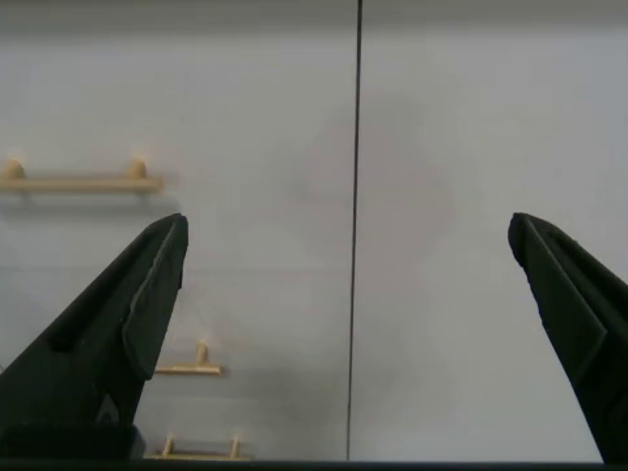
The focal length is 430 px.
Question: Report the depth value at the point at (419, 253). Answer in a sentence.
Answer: The camera sees the point at (419, 253) at a depth of 356 millimeters.

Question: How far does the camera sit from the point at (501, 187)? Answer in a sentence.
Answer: The distance between the lens and the point at (501, 187) is 303 millimeters.

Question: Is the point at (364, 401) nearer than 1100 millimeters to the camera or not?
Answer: yep

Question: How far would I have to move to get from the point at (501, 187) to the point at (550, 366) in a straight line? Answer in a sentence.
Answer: The 3D distance between the point at (501, 187) and the point at (550, 366) comes to 289 millimeters.

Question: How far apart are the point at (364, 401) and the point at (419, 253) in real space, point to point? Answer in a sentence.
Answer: Measured point to point, the point at (364, 401) and the point at (419, 253) are 281 millimeters apart.

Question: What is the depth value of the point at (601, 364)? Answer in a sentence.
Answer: The camera depth at the point at (601, 364) is 83 millimeters.

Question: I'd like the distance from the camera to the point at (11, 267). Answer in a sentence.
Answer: From the viewpoint of this photo, the point at (11, 267) is 375 millimeters away.

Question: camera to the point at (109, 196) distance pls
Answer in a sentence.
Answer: The distance between the lens and the point at (109, 196) is 319 millimeters.

